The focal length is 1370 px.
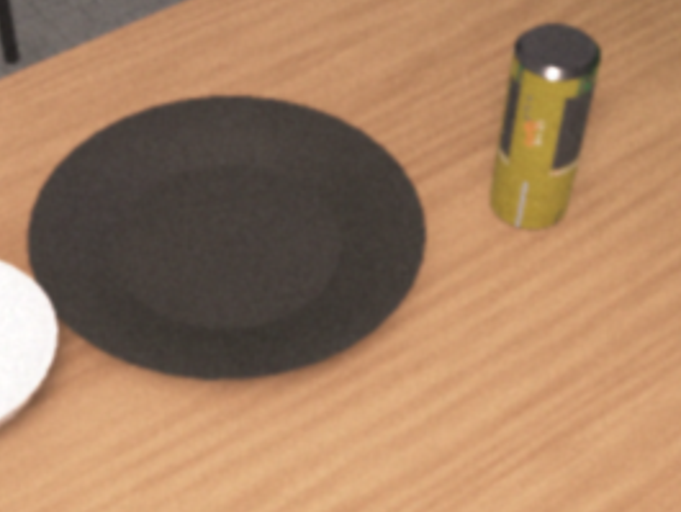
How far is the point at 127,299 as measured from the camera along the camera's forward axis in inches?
33.83

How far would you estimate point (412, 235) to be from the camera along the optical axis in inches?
35.01

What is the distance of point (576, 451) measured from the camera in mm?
799

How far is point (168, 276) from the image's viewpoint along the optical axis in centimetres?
87.7

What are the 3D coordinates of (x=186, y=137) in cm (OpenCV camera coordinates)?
(-10.8, -8.2, 95.8)

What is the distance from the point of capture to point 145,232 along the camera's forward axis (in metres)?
0.904

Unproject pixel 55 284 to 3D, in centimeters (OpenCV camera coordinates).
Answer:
(-17.8, 1.7, 85.1)

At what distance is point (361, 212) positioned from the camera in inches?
36.07

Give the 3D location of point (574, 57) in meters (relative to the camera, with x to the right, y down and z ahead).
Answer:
(0.139, -0.118, 0.834)

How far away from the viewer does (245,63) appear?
103.5 centimetres

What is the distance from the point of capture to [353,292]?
86.5 cm

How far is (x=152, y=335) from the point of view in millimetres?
833
